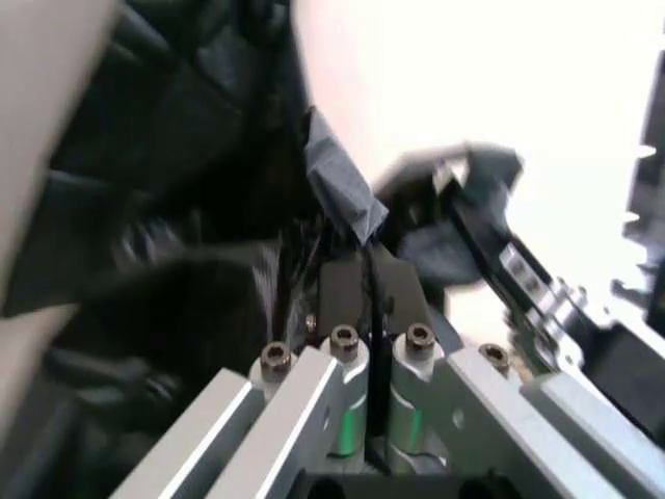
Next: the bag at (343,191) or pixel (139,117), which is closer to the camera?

The bag at (343,191)

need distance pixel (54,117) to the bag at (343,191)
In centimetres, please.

33.9 centimetres

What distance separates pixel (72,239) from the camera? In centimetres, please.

31.2 centimetres

